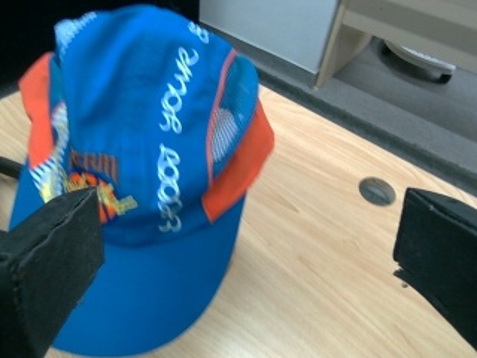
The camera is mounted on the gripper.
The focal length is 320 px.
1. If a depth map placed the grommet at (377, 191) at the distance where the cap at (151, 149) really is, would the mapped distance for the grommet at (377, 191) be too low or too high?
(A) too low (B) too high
A
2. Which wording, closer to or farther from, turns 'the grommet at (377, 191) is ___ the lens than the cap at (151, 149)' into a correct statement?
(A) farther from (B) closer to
A
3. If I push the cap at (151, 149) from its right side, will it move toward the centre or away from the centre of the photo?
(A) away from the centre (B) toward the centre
A
